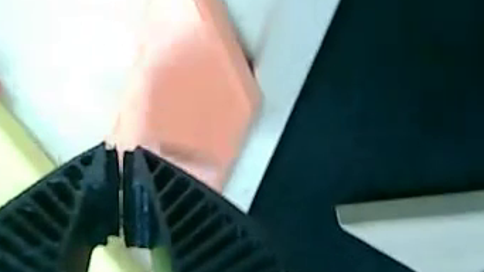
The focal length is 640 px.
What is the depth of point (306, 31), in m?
0.131
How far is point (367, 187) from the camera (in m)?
0.151
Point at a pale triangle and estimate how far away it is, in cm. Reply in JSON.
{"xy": [454, 231], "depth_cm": 15.1}
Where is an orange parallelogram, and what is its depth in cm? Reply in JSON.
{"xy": [194, 89], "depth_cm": 13.4}
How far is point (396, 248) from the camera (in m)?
0.156
